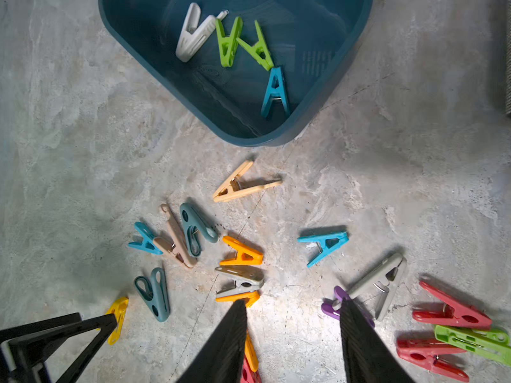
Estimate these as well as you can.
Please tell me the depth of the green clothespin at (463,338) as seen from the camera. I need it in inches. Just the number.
6.9

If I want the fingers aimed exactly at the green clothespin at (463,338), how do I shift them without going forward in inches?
5.6 right, 3.6 down

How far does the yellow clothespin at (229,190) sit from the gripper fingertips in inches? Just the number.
6.0

